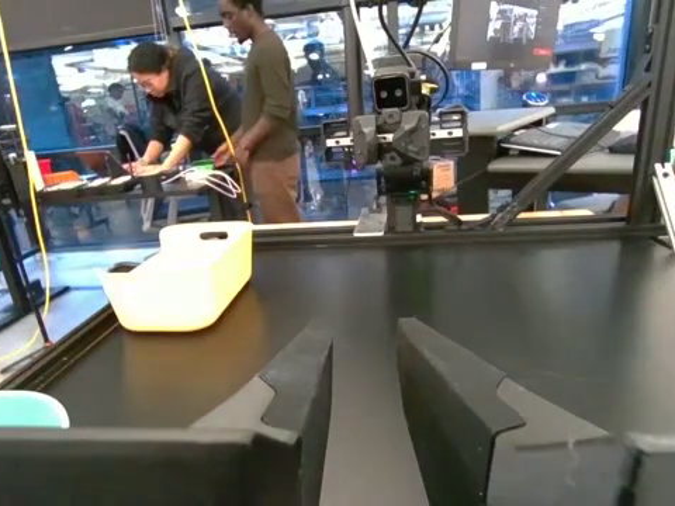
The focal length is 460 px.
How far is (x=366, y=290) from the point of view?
1.927ft

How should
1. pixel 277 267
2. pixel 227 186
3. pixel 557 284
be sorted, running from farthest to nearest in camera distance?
pixel 227 186
pixel 277 267
pixel 557 284

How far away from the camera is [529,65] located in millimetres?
1247

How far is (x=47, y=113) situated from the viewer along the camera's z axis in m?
3.466

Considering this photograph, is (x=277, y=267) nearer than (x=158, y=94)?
Yes

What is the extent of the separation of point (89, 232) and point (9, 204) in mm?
1587

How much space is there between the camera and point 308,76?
131.85 inches

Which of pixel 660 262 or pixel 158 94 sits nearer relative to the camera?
pixel 660 262

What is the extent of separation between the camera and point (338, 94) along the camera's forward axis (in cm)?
337.9

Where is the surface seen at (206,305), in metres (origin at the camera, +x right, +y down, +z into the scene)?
(-0.148, 0.059, 0.508)

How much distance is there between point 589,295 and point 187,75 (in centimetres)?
230.9

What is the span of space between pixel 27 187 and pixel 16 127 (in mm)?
274

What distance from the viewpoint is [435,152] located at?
0.576m

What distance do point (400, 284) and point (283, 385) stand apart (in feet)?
1.743

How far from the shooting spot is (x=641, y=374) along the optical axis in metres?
0.381

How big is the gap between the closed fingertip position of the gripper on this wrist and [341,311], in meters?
0.428

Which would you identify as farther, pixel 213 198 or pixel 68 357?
pixel 213 198

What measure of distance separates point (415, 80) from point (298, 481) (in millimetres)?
577

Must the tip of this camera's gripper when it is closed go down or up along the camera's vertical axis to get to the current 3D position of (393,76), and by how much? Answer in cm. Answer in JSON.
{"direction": "up", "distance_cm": 23.6}

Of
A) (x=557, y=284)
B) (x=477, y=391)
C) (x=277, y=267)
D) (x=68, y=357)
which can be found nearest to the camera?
(x=477, y=391)

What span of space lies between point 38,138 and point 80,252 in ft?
3.152

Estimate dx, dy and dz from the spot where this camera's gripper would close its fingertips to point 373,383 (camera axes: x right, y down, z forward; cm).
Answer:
(2.5, 9.4, 28.8)

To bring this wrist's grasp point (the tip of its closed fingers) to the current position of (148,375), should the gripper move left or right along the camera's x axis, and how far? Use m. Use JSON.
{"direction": "left", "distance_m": 0.190}

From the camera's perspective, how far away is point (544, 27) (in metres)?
1.257

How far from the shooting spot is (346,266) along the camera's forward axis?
0.670 meters

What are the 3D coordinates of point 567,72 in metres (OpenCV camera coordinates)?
(1.598, -1.258, 3.218)

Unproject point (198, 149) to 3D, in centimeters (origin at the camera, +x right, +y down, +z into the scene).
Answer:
(-75.9, -56.5, 246.8)
